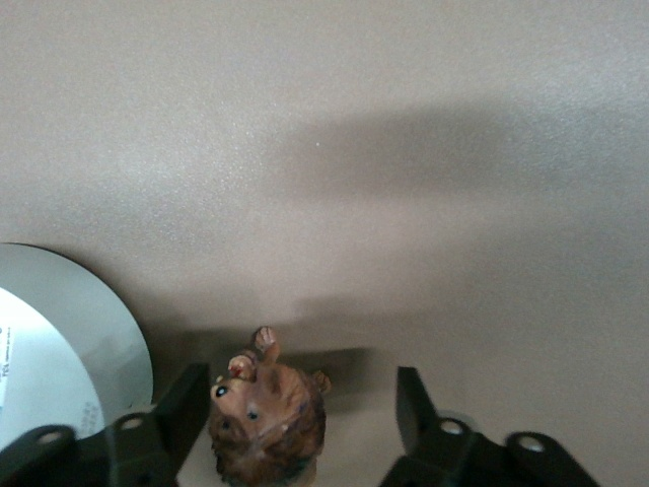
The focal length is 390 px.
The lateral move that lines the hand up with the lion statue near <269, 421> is 0.2 inches to the left.
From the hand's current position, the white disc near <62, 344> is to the left.
